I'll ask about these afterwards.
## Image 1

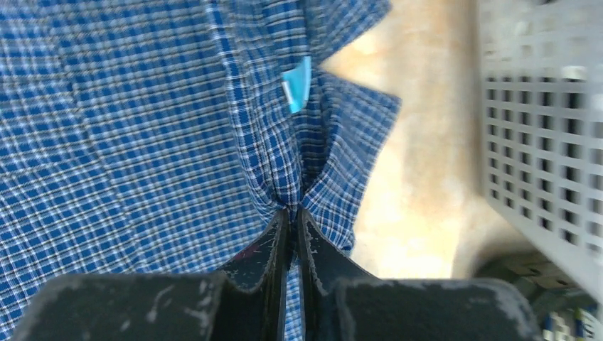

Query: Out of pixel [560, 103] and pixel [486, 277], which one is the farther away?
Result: pixel [486, 277]
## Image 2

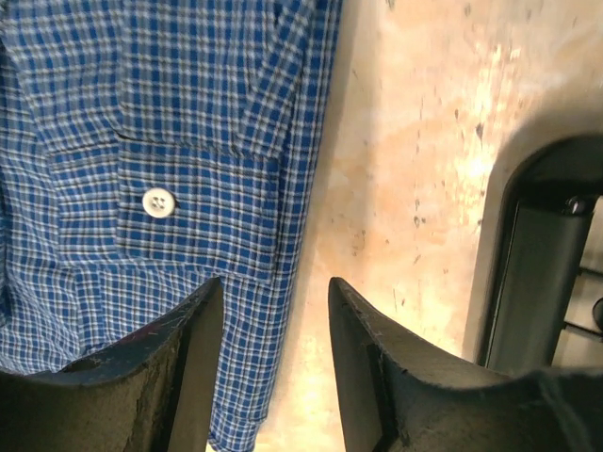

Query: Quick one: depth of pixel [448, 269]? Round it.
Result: 7 inches
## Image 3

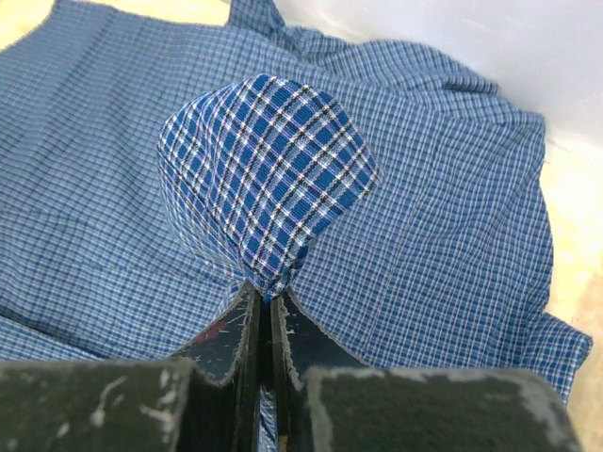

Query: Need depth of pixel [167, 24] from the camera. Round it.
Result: 18 inches
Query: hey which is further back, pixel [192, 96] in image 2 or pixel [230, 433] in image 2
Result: pixel [230, 433] in image 2
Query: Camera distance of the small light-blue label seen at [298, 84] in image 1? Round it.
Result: 6 inches
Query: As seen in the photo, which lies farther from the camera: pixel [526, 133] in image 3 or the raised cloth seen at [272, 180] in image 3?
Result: pixel [526, 133] in image 3
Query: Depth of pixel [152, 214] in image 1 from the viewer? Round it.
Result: 6 inches
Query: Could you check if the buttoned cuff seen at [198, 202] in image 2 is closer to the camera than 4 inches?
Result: no
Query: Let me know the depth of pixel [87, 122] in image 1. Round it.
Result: 6 inches
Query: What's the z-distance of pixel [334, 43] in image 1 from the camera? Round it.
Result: 7 inches
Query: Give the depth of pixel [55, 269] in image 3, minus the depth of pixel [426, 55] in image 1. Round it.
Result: 7 inches
